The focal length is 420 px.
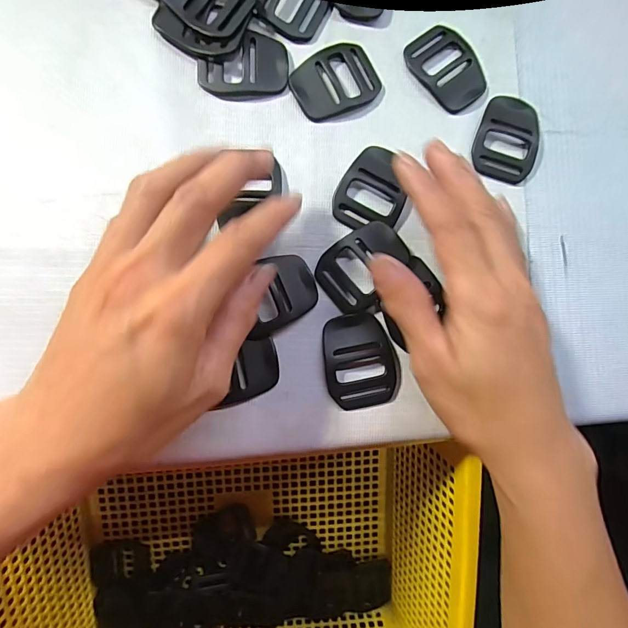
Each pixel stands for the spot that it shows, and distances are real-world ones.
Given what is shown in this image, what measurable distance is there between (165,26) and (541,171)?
22.1cm

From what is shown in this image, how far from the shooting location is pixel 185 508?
34.2cm

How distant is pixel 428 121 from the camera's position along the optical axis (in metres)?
0.239

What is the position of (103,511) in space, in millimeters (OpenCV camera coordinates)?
(-166, 155, 332)

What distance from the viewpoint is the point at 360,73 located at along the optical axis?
232 mm

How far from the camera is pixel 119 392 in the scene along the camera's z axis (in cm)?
14.6

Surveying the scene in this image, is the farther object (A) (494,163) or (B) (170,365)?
(A) (494,163)

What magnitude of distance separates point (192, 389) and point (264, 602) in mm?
280

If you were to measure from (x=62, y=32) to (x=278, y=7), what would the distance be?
0.114 m

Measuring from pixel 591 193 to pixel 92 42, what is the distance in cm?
28.6

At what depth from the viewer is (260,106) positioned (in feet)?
0.752

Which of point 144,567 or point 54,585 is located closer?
point 54,585

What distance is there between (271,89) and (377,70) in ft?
0.200

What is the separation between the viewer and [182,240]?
0.529 feet

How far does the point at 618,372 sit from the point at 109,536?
1.237 ft

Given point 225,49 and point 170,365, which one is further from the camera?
point 225,49

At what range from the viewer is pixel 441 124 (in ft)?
0.784

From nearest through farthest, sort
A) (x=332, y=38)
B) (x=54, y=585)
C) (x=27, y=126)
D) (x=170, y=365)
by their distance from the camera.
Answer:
(x=170, y=365) → (x=27, y=126) → (x=332, y=38) → (x=54, y=585)

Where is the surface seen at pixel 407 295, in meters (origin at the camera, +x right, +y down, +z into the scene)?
(0.043, -0.009, 0.191)

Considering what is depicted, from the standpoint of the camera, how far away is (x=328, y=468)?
1.149 feet

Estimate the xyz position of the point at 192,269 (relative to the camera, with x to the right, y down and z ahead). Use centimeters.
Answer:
(-4.5, -1.6, 15.6)

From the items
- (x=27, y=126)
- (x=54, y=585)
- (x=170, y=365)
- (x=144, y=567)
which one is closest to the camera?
(x=170, y=365)

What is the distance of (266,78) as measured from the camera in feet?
0.748
